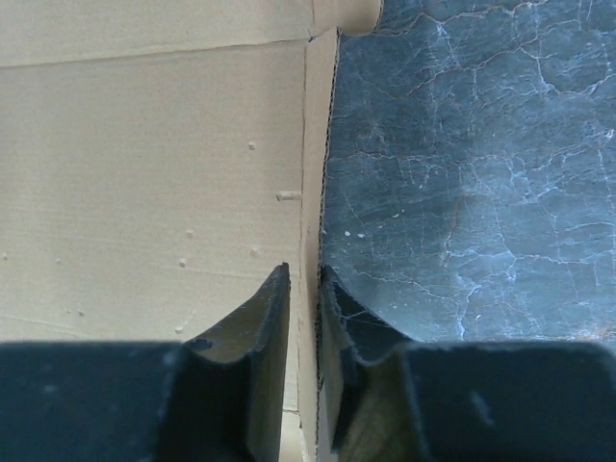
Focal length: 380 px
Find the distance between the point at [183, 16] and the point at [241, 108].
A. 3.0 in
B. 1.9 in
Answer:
B
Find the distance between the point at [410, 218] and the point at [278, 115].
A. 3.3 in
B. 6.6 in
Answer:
A
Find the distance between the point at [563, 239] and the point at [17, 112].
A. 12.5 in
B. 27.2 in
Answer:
A
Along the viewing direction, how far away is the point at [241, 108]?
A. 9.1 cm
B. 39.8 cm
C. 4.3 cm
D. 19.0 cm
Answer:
D
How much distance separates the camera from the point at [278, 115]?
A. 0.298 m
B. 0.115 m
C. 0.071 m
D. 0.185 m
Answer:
D
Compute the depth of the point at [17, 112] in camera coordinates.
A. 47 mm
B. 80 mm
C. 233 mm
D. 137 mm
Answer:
C
